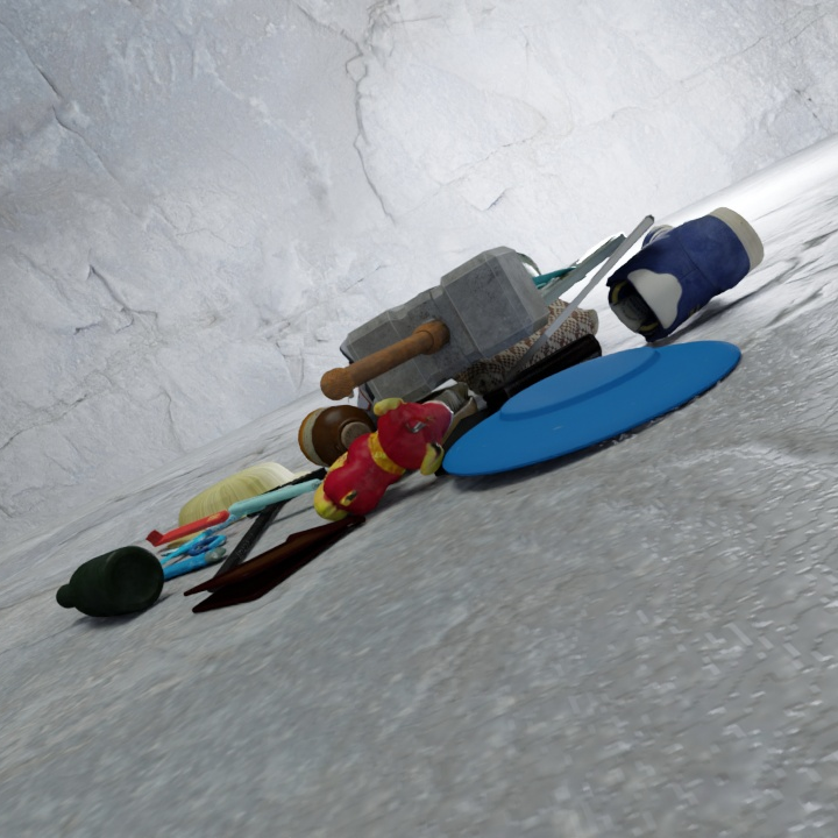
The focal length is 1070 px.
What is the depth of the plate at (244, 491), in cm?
123.3
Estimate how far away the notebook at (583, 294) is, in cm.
100.7
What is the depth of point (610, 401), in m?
0.754
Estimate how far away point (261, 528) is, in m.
0.967
